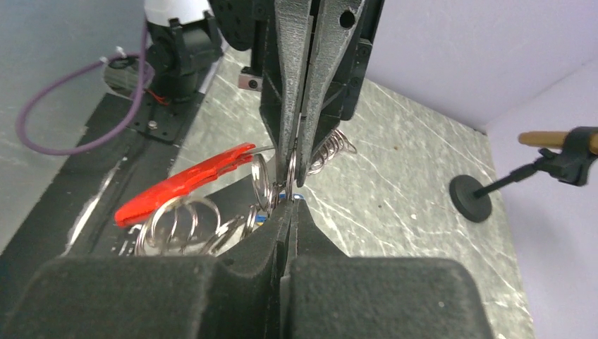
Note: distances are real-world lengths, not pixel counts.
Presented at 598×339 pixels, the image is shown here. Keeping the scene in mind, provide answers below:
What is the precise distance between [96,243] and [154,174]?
11.0cm

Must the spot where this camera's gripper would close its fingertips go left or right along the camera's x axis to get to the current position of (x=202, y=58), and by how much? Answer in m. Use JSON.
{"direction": "left", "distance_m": 0.131}

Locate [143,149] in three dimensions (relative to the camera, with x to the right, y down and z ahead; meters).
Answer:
(-0.231, -0.027, 0.437)

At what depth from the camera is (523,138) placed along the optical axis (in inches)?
24.16

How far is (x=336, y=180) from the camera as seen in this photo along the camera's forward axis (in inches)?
21.82

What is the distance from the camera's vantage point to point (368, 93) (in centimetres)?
71.2

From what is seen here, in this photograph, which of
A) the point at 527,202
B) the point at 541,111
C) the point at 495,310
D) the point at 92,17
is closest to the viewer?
the point at 92,17

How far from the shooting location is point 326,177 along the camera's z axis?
0.549m

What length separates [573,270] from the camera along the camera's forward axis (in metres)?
0.558

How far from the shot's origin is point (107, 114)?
1.432 feet

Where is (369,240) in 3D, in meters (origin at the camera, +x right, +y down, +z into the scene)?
(0.112, 0.123, 0.522)

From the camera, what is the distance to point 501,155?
30.69 inches

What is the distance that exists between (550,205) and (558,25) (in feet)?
1.207

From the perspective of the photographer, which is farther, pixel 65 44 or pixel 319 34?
pixel 65 44

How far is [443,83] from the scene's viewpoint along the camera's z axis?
766mm

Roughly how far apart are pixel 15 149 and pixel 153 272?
0.481 metres

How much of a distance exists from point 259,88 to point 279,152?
84 millimetres

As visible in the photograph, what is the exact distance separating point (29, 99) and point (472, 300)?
544 mm

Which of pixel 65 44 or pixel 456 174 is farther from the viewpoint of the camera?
pixel 456 174

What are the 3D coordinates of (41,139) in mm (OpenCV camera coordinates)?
(-339, -37, 389)

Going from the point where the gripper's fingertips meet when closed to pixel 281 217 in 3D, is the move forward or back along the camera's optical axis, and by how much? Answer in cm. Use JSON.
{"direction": "back", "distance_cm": 3.3}

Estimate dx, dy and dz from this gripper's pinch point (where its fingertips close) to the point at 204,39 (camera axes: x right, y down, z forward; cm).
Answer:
(-12.4, -18.4, 24.5)

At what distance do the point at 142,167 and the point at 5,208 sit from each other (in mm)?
147

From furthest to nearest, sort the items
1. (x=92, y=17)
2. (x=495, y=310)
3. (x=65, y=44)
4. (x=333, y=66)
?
(x=495, y=310) → (x=92, y=17) → (x=65, y=44) → (x=333, y=66)

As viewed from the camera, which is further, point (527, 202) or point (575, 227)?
point (527, 202)

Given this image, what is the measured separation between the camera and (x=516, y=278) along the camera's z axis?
0.621 meters

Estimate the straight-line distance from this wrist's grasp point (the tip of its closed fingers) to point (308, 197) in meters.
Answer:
0.366
